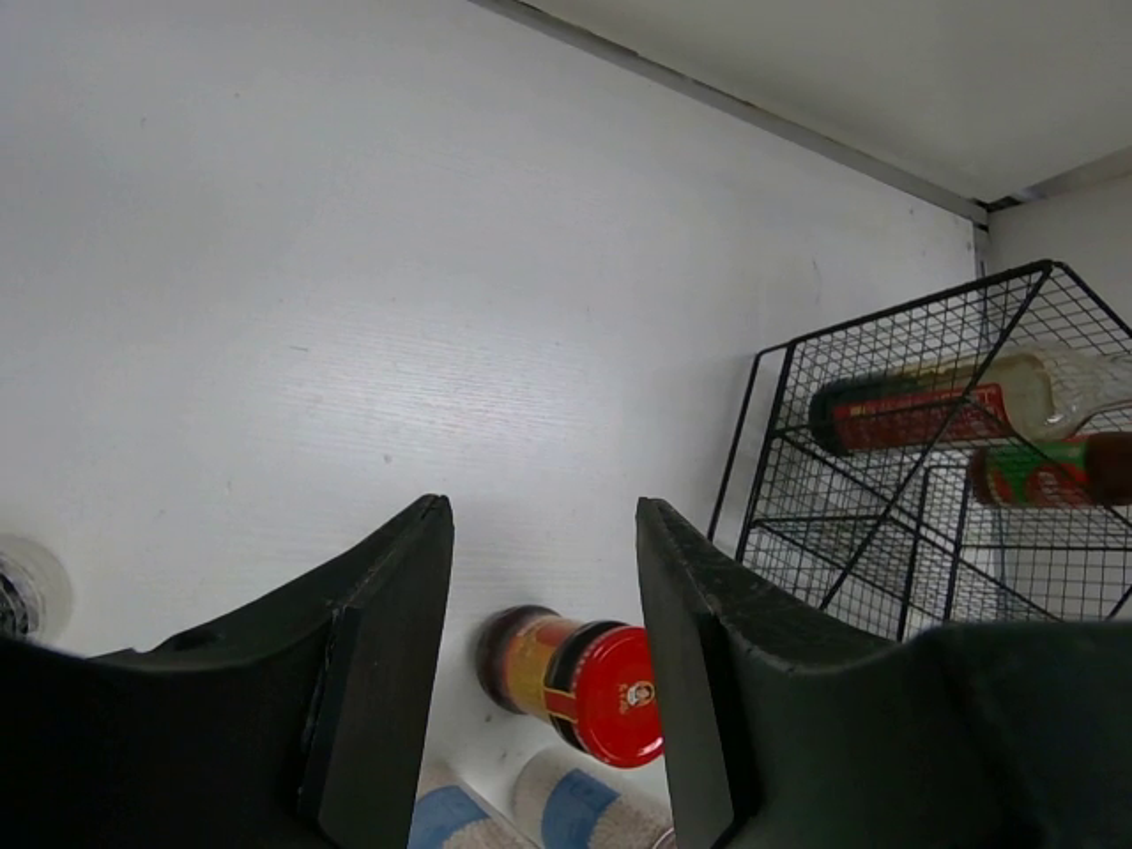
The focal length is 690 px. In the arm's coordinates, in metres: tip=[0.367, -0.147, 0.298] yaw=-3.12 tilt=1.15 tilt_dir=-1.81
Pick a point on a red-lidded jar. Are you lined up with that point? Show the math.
Red-lidded jar: pixel (579, 676)
Spot straight below the gripper: (315, 545)
Offset right in the picture: about 0.100 m
Offset up in the picture: about -0.063 m
Picture right, in the arm's axes = (cos(yaw), sin(yaw)) = (cos(-3.12), sin(-3.12)) = (-1.000, -0.022)
Picture up, in the arm's axes = (-sin(yaw), cos(yaw)) = (0.022, -1.000)
Move = offset right * picture right + offset up * picture up = 0.100 * (-1.000, -0.022) + (-0.063) * (0.022, -1.000) = (-0.101, 0.061) m
Goal = tip + move = (0.367, -0.147) + (-0.101, 0.061) = (0.266, -0.086) m
Length of the move = sqrt((-0.101)^2 + 0.061^2) = 0.118 m
Lined up (within 0.02 m)? 0.118 >= 0.02, so no
